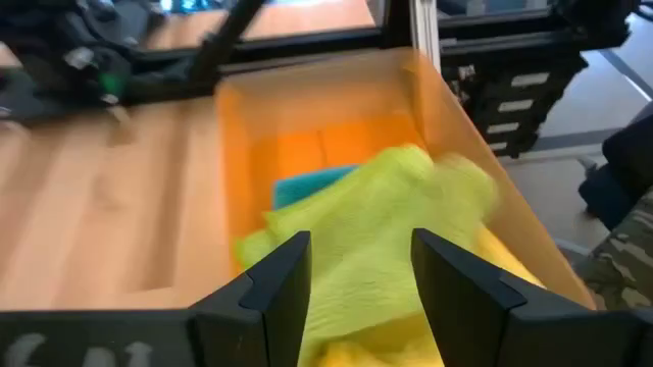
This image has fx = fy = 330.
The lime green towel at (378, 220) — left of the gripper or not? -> no
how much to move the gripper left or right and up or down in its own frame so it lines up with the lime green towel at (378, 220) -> right by 2.1 cm and down by 3.8 cm
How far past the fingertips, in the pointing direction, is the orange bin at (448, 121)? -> approximately 17.5 cm
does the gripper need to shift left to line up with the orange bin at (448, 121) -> no
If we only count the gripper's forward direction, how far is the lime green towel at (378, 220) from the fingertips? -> approximately 9.7 cm
